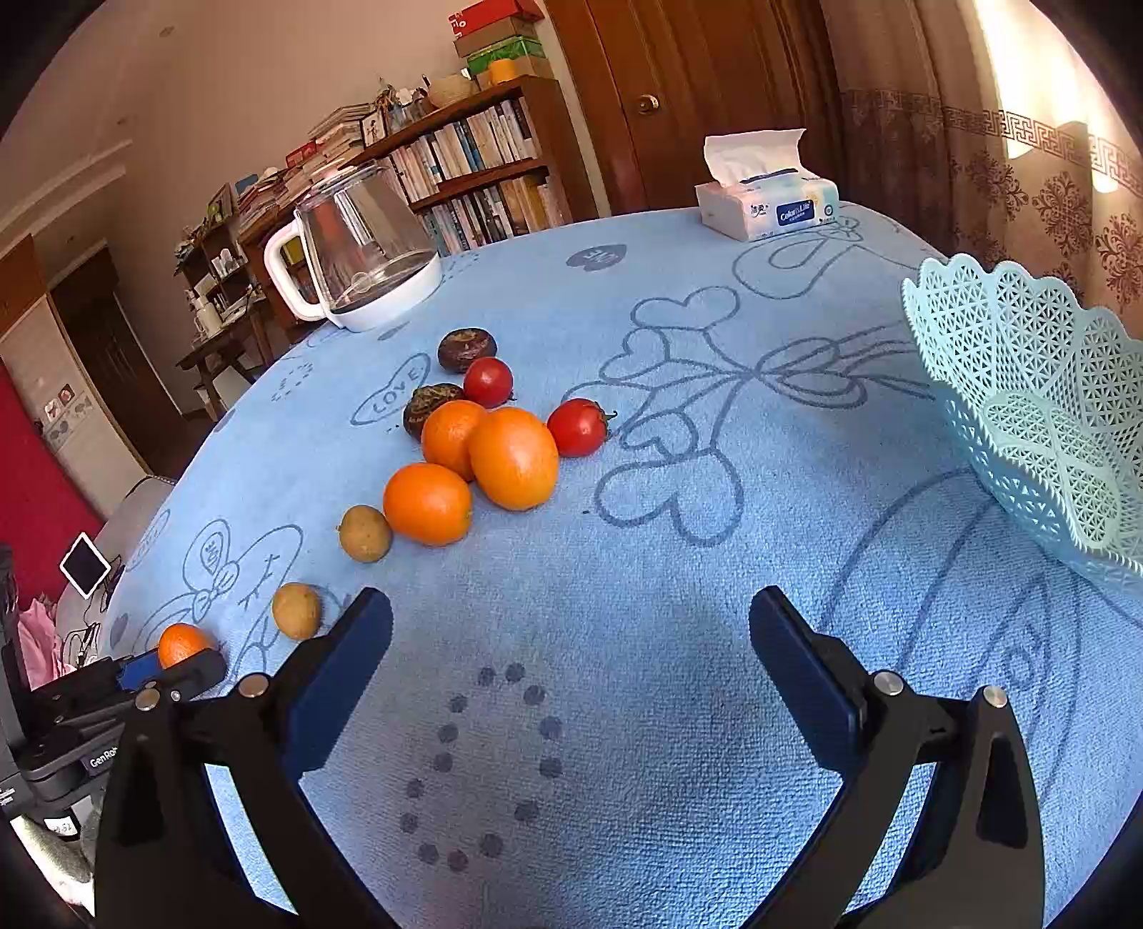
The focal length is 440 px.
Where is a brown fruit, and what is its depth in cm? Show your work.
Position in the image: (418, 401)
Opposite edges: (405, 427), (449, 383)
Span in the image = sqrt((449 - 405)^2 + (427 - 383)^2) = 62 px
True span ≈ 3.7 cm
Depth = focal length * true span / span in the image = 440 * 3.7 / 62 = 26.3 cm
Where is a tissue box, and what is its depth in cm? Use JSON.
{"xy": [784, 201], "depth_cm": 31.9}
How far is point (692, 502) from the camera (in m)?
0.17
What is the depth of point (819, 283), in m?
0.26
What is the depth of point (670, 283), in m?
0.31
